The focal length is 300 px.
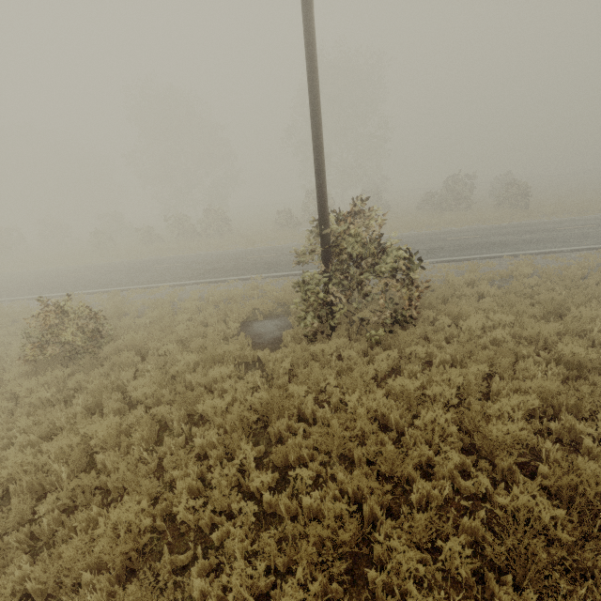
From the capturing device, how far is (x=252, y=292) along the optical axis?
1230 centimetres

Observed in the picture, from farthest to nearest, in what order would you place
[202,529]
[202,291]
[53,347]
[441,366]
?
[202,291]
[53,347]
[441,366]
[202,529]

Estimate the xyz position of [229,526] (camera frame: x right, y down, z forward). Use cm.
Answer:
(-96, 307, 409)

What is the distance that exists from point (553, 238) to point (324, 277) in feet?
46.5

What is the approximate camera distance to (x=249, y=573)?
3314 mm

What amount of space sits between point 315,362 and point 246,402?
1.87 meters

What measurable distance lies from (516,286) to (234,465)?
32.5 feet

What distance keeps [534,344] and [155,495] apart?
841 cm

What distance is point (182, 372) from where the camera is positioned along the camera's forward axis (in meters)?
7.69

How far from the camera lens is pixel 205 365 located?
744 centimetres

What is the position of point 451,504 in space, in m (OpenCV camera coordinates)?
(2.10, 2.85, 4.19)

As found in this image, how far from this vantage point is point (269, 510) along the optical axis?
433 centimetres

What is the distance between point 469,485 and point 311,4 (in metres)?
8.74

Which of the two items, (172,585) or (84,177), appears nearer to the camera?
(172,585)

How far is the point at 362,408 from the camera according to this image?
556 centimetres

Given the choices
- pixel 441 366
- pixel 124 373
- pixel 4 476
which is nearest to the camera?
pixel 4 476

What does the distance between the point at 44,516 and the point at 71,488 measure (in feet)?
2.65

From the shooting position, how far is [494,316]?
802cm

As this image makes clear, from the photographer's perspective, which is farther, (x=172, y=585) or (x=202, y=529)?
(x=202, y=529)

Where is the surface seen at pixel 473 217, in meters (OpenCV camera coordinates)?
(13.85, -6.64, 24.02)

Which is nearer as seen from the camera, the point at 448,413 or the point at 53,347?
the point at 448,413

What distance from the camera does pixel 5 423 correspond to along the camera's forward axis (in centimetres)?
657
